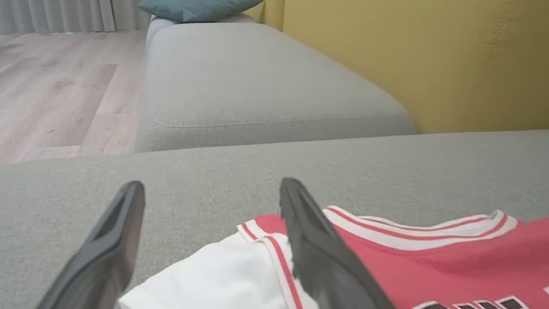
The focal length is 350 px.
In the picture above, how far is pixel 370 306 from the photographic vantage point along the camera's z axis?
0.067 meters

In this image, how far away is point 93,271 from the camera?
68 millimetres

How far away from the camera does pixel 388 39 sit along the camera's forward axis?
0.895 metres

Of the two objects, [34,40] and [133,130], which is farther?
[34,40]

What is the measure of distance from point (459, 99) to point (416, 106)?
0.096 meters

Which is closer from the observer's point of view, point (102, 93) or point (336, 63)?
point (336, 63)

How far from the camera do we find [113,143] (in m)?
1.221

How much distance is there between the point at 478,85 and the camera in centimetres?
69.7

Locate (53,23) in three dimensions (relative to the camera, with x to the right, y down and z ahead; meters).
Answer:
(-2.207, -1.331, 3.125)

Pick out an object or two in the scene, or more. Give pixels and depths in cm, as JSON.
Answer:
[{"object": "jersey", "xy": [464, 271], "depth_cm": 25.2}]

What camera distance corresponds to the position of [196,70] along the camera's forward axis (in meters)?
0.819

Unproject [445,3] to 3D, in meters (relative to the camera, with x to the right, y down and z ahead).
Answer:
(0.326, -0.292, 0.731)

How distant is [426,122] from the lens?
0.790m

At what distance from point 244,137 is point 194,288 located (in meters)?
0.428

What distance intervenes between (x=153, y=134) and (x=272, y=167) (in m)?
0.305

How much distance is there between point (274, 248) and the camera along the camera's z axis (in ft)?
0.783

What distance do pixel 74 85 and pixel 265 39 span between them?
1.214 m

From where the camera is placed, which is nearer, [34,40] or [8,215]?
[8,215]
